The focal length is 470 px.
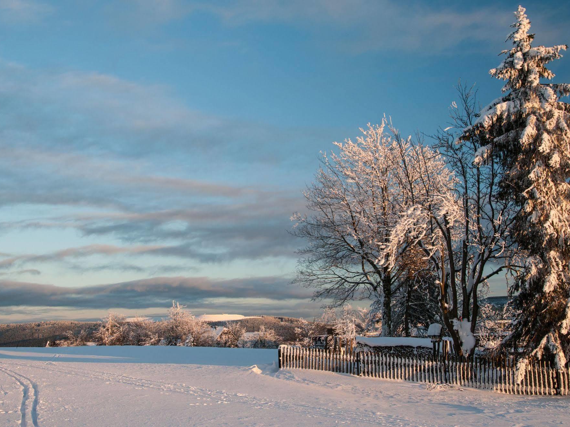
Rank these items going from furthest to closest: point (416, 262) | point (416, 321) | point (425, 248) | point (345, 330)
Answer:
point (345, 330), point (416, 321), point (416, 262), point (425, 248)

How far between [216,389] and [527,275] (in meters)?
11.0

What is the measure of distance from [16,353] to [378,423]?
3267cm

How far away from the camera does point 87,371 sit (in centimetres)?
1986

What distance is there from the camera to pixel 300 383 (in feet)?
55.7

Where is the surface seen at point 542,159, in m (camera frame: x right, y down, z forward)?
(8.80, -1.84, 16.26)

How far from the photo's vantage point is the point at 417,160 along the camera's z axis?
2420 cm

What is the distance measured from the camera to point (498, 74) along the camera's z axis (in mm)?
17749

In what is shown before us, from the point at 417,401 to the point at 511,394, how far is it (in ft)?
12.9

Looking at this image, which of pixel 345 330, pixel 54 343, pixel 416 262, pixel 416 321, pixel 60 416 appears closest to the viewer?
pixel 60 416

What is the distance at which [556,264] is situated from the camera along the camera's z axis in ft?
51.3

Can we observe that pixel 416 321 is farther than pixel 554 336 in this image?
Yes

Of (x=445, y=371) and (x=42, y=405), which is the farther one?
(x=445, y=371)

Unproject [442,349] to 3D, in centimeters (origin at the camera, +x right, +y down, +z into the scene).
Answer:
(675, 583, 2018)

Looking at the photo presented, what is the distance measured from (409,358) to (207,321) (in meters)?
55.1

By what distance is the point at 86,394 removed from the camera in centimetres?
1360

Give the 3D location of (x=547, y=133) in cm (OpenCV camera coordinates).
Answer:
(897, -273, 1621)

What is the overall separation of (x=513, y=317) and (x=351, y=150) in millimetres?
12352

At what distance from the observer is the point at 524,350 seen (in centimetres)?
1604

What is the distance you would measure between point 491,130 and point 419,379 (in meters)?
9.95

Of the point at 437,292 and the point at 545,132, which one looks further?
the point at 437,292

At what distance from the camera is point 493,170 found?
63.0ft

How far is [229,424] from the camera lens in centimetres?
984
